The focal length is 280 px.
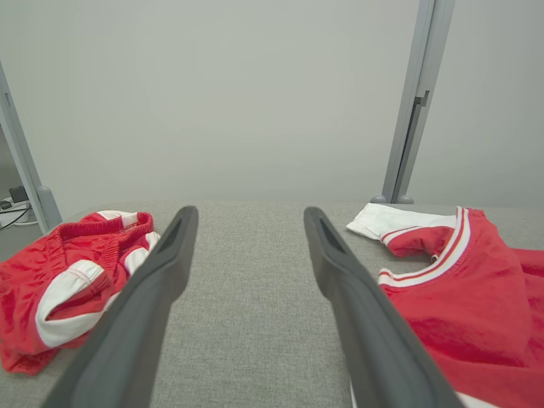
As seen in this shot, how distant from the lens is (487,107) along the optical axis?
0.630 m

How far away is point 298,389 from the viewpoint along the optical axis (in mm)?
192

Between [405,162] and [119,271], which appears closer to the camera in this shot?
[119,271]

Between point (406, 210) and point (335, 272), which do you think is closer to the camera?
point (335, 272)

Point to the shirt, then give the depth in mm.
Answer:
[491, 317], 207 mm

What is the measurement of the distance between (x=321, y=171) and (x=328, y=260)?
65.2 centimetres

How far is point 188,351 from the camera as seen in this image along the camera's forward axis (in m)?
0.215

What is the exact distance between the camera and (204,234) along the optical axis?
35.8 cm

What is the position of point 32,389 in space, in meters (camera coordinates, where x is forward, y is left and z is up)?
(0.186, 0.170, -0.133)

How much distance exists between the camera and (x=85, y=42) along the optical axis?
0.593 meters

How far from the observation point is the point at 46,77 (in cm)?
63.1

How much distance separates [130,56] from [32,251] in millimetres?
517

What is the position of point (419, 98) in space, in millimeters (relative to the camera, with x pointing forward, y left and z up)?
(635, -334, 240)

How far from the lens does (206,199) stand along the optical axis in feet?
2.522

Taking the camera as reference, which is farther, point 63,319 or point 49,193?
point 49,193

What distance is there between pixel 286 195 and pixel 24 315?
60.8 cm

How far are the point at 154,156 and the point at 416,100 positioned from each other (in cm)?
65.1

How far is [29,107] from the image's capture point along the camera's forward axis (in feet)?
2.191
